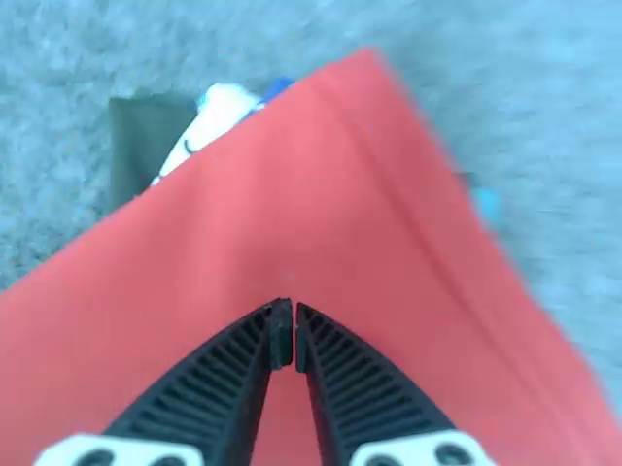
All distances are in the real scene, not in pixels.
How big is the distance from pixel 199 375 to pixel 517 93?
0.736 feet

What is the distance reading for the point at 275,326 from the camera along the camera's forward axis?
11.9 cm

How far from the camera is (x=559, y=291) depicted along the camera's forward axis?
0.876 feet

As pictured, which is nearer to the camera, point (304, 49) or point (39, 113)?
point (39, 113)

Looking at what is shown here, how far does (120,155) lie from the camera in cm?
18.0

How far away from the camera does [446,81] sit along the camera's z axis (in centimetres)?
22.6

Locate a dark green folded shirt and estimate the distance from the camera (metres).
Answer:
[136, 135], 0.181 metres

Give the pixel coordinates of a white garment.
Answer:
[218,108]

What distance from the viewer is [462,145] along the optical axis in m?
0.233

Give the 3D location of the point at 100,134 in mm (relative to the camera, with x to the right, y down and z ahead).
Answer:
(-88, -40, 177)

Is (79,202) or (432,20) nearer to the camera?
(79,202)

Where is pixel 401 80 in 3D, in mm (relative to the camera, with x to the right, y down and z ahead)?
(40, -76, 217)

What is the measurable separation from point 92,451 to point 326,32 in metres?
0.188

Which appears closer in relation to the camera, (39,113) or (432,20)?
(39,113)

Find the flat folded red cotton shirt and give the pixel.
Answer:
[322, 214]

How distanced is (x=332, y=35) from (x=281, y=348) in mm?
149

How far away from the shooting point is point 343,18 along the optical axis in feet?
0.672

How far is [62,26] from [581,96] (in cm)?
26.5

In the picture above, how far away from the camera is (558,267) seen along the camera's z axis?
0.264 meters

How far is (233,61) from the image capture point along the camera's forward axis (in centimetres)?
19.1
